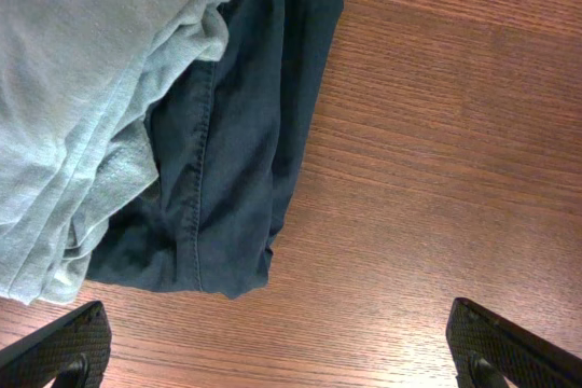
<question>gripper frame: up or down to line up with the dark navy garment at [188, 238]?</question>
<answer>down</answer>
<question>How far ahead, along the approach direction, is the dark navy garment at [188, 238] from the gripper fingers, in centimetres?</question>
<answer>8.3</answer>
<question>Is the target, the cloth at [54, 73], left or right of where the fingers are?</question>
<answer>left</answer>
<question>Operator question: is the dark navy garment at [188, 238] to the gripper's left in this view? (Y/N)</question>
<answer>Y</answer>
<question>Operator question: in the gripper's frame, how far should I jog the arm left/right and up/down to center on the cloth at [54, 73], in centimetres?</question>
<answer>left 7.8, then up 5.7</answer>
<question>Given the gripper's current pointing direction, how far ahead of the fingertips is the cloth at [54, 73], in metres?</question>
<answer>0.055</answer>
